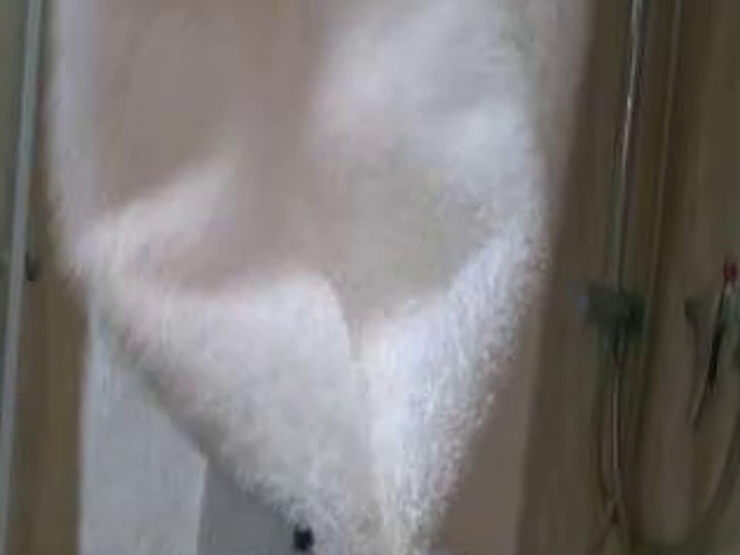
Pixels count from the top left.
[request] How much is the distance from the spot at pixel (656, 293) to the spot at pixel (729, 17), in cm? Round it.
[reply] 27 cm
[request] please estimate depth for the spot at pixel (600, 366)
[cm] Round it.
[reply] 109 cm
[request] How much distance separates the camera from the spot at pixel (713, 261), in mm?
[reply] 986 mm
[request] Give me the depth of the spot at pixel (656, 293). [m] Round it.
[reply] 1.04 m
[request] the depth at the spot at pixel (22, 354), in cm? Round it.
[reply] 56 cm
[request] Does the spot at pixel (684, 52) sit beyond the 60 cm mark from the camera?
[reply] yes
